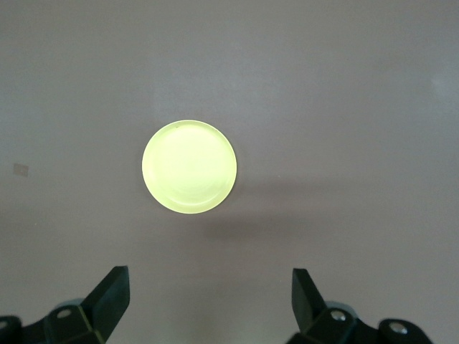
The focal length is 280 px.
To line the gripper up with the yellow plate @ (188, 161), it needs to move 7cm left.
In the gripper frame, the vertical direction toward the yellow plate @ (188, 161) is up.
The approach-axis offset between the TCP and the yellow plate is 40cm.
